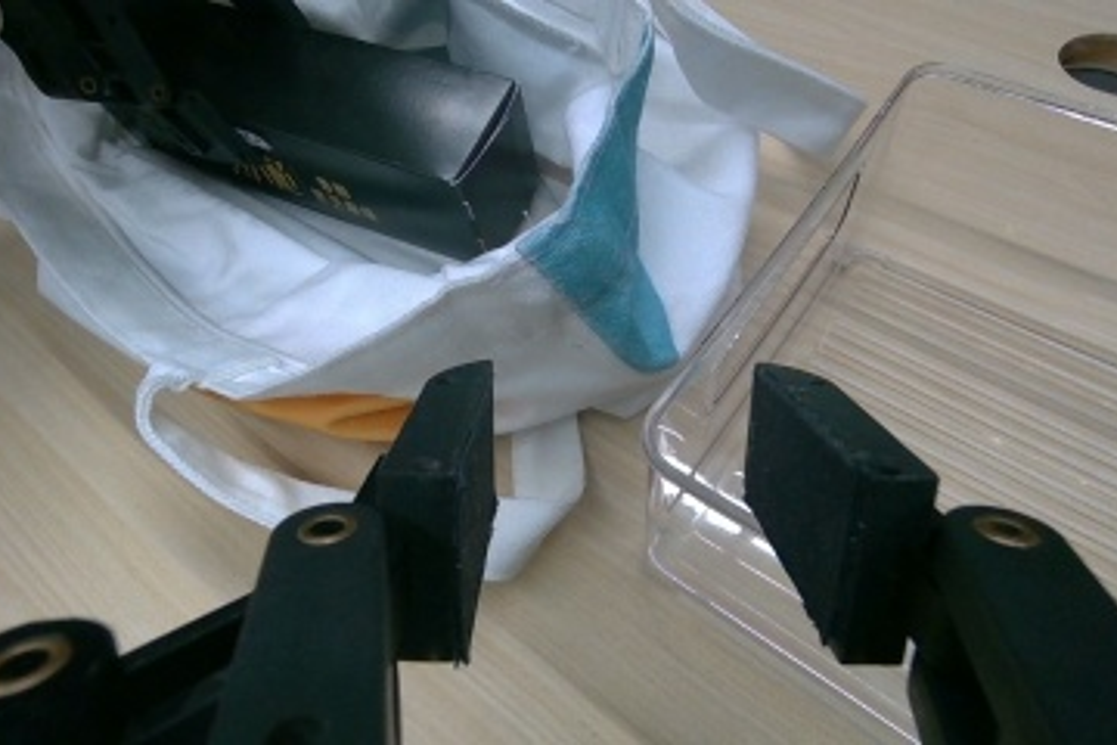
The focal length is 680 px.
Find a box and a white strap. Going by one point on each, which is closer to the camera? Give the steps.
Box: at (988, 284), depth ≈ 24.7 cm
White strap: at (758, 85), depth ≈ 21.1 cm
Depths: 21.1 < 24.7
Answer: white strap
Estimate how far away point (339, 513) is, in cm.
7.1
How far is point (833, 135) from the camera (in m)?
0.232
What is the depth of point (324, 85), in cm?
25.1
